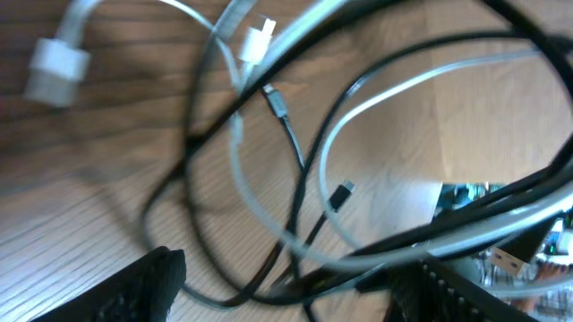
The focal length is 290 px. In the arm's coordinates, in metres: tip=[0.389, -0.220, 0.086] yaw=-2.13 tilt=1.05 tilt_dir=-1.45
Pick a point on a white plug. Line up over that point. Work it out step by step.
White plug: at (55, 66)
Going straight down, the gripper lands at: (140, 236)
Offset right in the picture ≈ -0.044 m
Offset up in the picture ≈ 0.075 m
Picture right, in the arm's axes = (cos(yaw), sin(yaw)) = (cos(-2.13), sin(-2.13)) = (-0.531, -0.848)
Picture up, in the arm's axes = (-sin(yaw), cos(yaw)) = (0.848, -0.531)
Move = offset right * picture right + offset up * picture up = -0.044 * (-0.531, -0.848) + 0.075 * (0.848, -0.531) = (0.087, -0.003) m
Target = tip + move = (0.389, -0.220) + (0.087, -0.003) = (0.476, -0.223) m
Length of the move = sqrt(0.087^2 + (-0.003)^2) = 0.087 m
Already lined up (within 0.02 m)? 0.087 >= 0.02, so no
